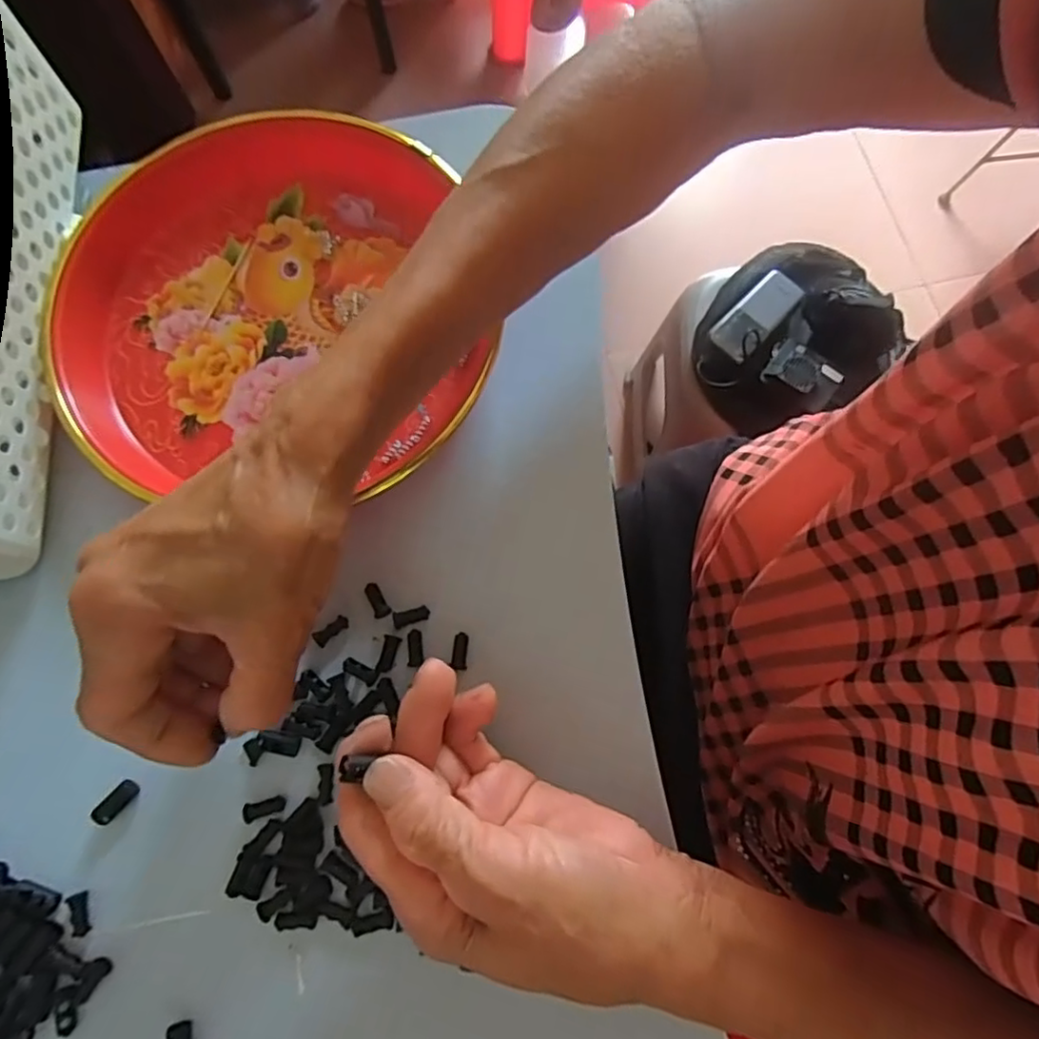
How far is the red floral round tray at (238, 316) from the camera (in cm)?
31.4
